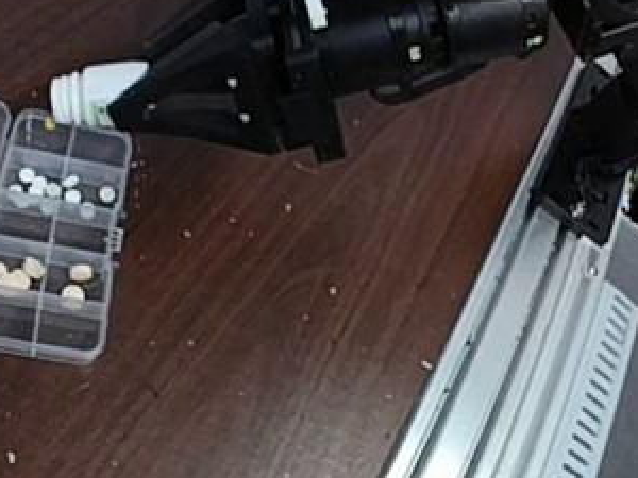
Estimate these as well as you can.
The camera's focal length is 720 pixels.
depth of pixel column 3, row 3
15.7 in

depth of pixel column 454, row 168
18.9 in

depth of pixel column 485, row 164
19.6 in

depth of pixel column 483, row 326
16.9 in

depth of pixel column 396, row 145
18.6 in

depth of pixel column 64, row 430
12.2 in

